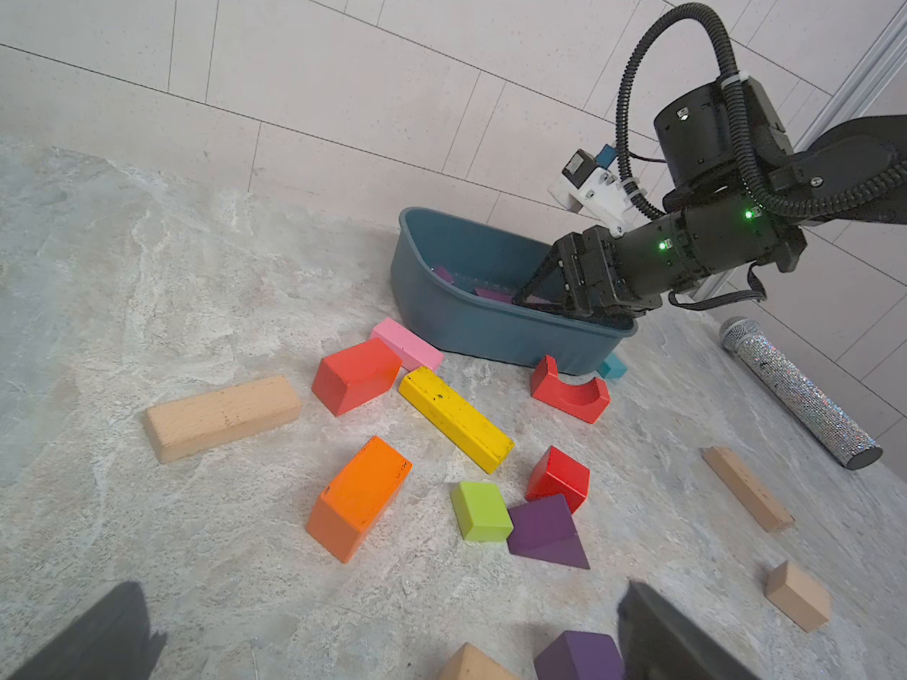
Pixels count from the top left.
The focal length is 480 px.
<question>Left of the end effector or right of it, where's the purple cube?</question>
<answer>Right.</answer>
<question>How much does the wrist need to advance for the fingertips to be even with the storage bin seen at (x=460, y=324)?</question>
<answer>Approximately 338 millimetres.</answer>
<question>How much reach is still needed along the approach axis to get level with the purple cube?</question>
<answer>Approximately 72 millimetres.</answer>
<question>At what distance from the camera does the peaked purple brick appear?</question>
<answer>Approximately 317 millimetres.</answer>
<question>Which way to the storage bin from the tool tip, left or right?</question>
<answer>Right.</answer>
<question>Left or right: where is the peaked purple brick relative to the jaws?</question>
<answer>Right.</answer>
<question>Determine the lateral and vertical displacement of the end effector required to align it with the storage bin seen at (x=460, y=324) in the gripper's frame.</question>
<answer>67 millimetres to the right, 124 millimetres down.</answer>
